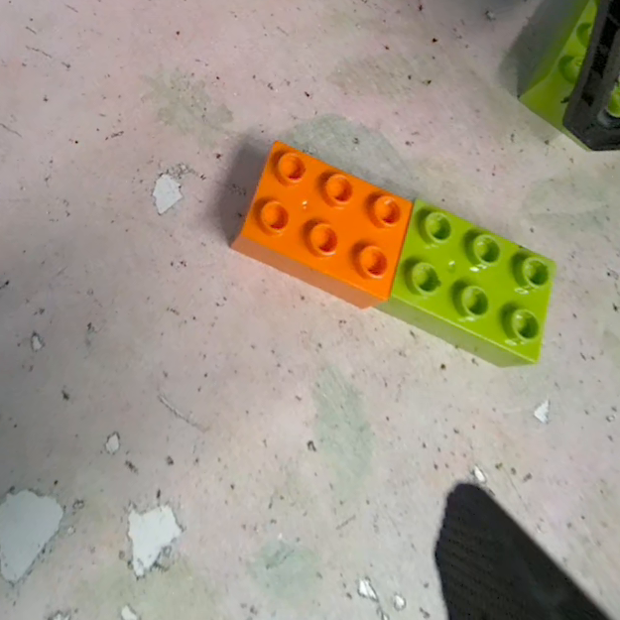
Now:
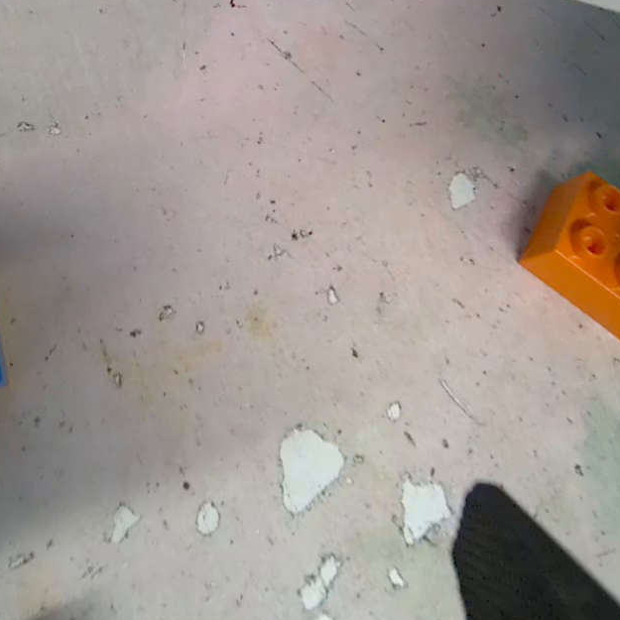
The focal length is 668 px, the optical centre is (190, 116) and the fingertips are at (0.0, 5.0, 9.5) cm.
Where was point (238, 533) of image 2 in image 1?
out of view
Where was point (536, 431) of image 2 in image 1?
[264, 420]
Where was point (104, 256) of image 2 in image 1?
out of view
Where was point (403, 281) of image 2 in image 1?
[111, 304]
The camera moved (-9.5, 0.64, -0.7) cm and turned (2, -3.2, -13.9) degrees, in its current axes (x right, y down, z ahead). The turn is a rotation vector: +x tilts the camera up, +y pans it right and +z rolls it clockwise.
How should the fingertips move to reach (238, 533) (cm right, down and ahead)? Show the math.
In image 1: out of view, so can't triangulate
Depth ≈ 18.4 cm
Right of the camera ≈ 1.3 cm
Down from the camera ≈ 10.7 cm
From the fingertips = (right, down, depth) − fingertips = (1.3, 10.7, 18.4) − (0.0, 5.0, 9.5) = (1.3, 5.7, 8.9) cm
Would closing now pinch that exact spot? no
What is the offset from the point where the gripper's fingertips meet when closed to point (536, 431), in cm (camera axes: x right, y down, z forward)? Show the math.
In image 1: (264, 420)
Lens distortion: small
Without the rotation = (264, 420) rotated by (-2, 3.2, 13.9) degrees = (223, 464)
Disparity in x = 223 − 536 = -313 px
Pixels from centre = 223 − 190 = 33 px
Depth = (focal length × move right − pixels from centre × move ahead) ÷ disparity = (668 × (-9.5) − 33 × (-0.7)) ÷ (-313) = (-6346 − (-23.1)) ÷ (-313) = -6322.9 ÷ (-313) = 20.2 cm
Right of the camera ≈ 10.5 cm
Down from the camera ≈ 8.9 cm
From the fingertips = (right, down, depth) − fingertips = (10.5, 8.9, 20.2) − (0.0, 5.0, 9.5) = (10.5, 3.9, 10.7) cm
Would closing now pinch that exact spot? no
